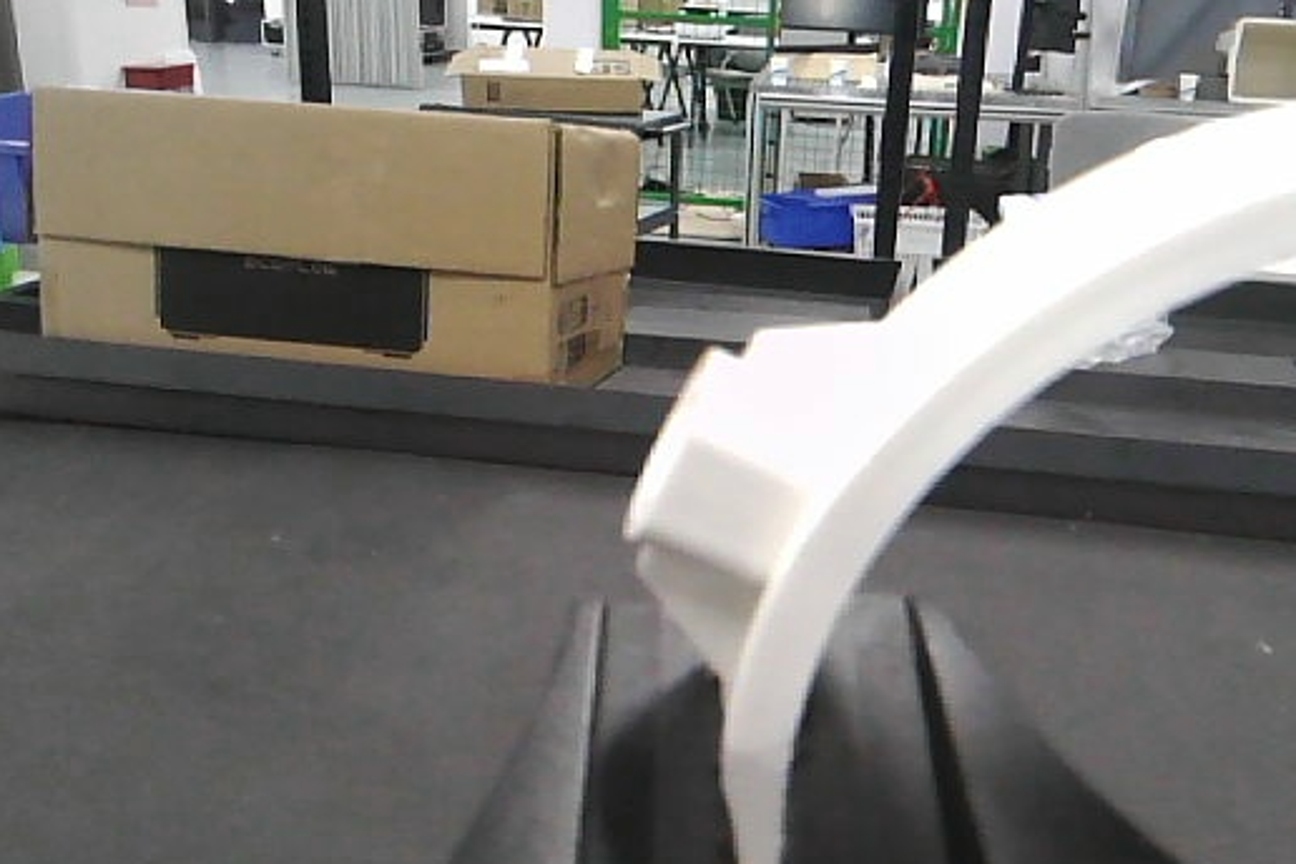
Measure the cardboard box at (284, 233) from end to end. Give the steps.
Actual size ≈ 50.5 cm
Endpoints: (38, 216), (631, 257)
Size in pixels = √((631 − 38)² + (257 − 216)²) = 594 px
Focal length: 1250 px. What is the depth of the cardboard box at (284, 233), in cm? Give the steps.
Depth = focal length × actual size ÷ size in pixels = 1250 × 50.5 ÷ 594 = 106.3 cm
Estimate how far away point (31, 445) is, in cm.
106.1
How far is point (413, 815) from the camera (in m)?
0.637
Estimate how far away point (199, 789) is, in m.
0.651
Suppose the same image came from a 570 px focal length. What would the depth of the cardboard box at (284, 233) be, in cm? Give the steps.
Depth = focal length × actual size ÷ size in pixels = 570 × 50.5 ÷ 594 = 48.5 cm
